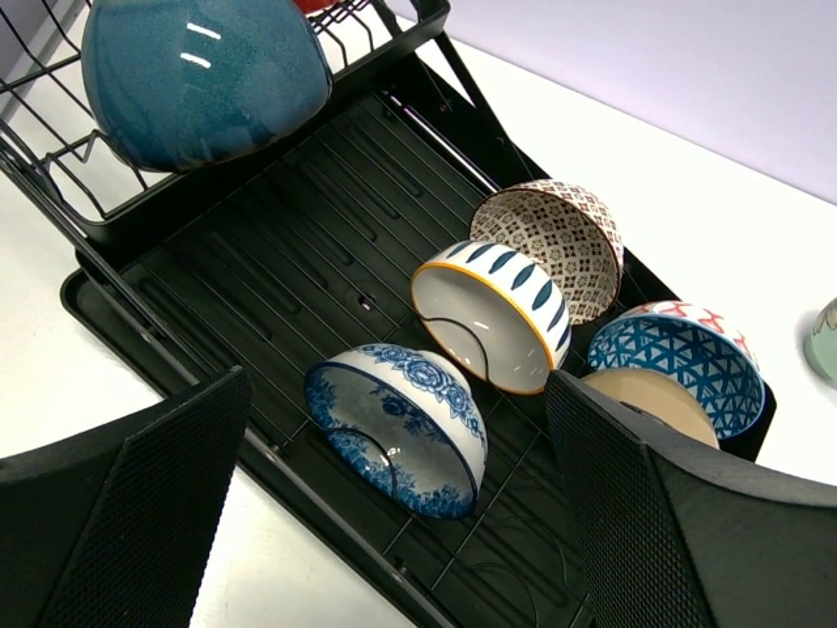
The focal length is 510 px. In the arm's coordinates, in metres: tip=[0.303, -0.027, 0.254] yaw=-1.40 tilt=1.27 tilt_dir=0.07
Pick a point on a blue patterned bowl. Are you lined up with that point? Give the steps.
Blue patterned bowl: at (413, 398)
Spot straight below the gripper: (304, 457)
Error right in the image ≈ 0.034 m
Error up in the image ≈ 0.015 m
Image right, in the arm's axes = (cos(yaw), sin(yaw)) = (cos(-1.40), sin(-1.40)) = (0.170, -0.985)
Image up, in the arm's axes = (-sin(yaw), cos(yaw)) = (0.985, 0.170)
Move = error right × image right + error up × image up = 0.034 × (0.170, -0.985) + 0.015 × (0.985, 0.170) = (0.021, -0.031) m
New position = tip + move = (0.303, -0.027) + (0.021, -0.031) = (0.324, -0.058) m
Length of the move = √(0.021² + (-0.031)²) = 0.037 m
Lined up (within 0.02 m)? 0.037 ≥ 0.02, so no
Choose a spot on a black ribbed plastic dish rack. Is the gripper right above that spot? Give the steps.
Black ribbed plastic dish rack: at (271, 261)
Spot straight below the gripper: (304, 457)
Error right in the image ≈ -0.038 m
Error up in the image ≈ 0.140 m
Image right, in the arm's axes = (cos(yaw), sin(yaw)) = (cos(-1.40), sin(-1.40)) = (0.170, -0.985)
Image up, in the arm's axes = (-sin(yaw), cos(yaw)) = (0.985, 0.170)
Move = error right × image right + error up × image up = -0.038 × (0.170, -0.985) + 0.140 × (0.985, 0.170) = (0.131, 0.061) m
New position = tip + move = (0.303, -0.027) + (0.131, 0.061) = (0.434, 0.034) m
Length of the move = √(0.131² + 0.061²) = 0.145 m
Lined up (within 0.02 m)? 0.145 ≥ 0.02, so no
